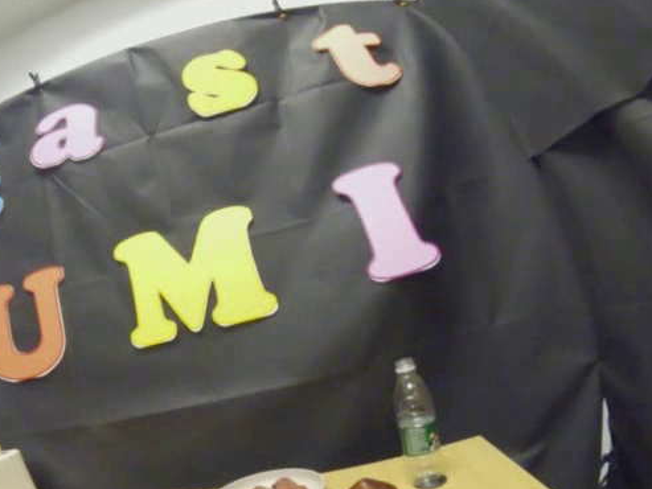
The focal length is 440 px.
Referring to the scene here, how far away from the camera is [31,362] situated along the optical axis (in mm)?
864

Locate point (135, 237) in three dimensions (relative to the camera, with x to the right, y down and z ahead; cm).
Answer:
(-46.9, -3.5, 99.6)

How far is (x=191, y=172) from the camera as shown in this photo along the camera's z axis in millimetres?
1045

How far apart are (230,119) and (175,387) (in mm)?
795

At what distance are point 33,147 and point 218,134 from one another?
0.61 m

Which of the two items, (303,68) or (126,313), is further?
(303,68)

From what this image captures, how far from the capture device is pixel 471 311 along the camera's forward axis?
92.7 cm

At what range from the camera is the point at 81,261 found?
0.98 m

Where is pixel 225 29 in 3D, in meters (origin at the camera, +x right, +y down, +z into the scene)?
(-0.261, -0.831, 1.229)

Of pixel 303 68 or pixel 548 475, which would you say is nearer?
pixel 548 475

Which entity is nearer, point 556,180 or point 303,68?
point 556,180

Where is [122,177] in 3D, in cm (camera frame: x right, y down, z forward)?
(-52.4, -22.6, 104.3)

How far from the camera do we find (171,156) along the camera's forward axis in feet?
3.48

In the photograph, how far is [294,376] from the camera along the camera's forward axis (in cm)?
87.5

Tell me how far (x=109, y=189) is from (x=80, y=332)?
444 mm

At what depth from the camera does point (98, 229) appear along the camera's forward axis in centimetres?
100.1

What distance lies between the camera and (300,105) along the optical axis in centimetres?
110.9

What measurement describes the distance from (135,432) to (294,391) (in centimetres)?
38.7

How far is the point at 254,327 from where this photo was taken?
0.92m

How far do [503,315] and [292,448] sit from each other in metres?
0.59

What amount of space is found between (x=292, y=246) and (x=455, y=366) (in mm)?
480
